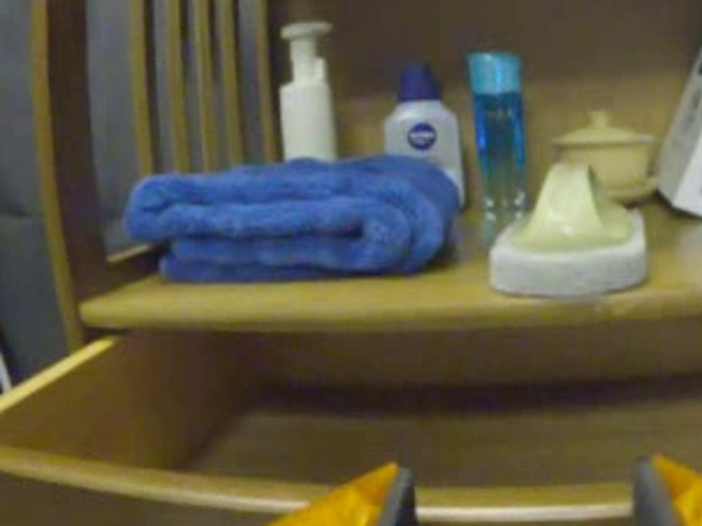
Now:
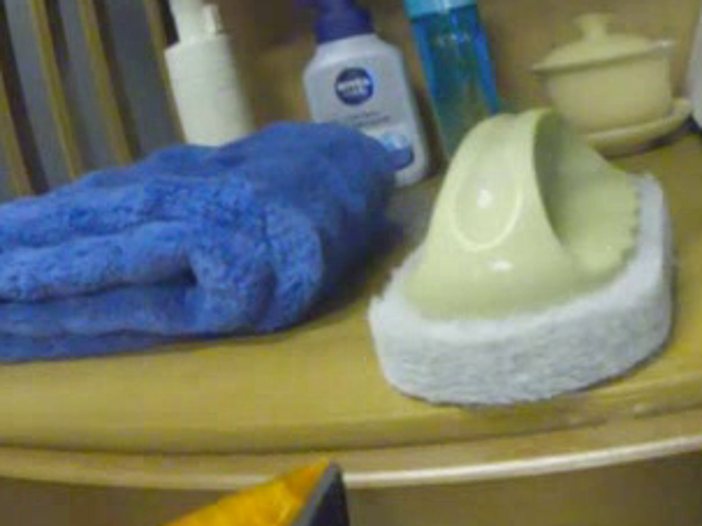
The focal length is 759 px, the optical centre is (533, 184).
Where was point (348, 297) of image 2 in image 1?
[442, 262]
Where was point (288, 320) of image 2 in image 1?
[417, 267]
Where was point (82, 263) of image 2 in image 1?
[288, 215]
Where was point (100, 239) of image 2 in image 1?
[302, 203]
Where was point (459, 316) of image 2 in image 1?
[545, 251]
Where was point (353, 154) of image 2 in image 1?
[441, 179]
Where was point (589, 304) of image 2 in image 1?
[608, 252]
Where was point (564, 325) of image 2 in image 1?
[596, 260]
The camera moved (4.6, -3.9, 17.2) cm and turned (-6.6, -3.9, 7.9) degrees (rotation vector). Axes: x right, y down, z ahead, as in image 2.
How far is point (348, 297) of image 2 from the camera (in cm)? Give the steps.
Match in image 1: (442, 262)
Lens distortion: too large to triangulate
Depth ≈ 25.2 cm
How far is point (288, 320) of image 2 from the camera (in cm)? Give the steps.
Match in image 1: (417, 267)
Lens distortion: too large to triangulate
Depth ≈ 22.7 cm
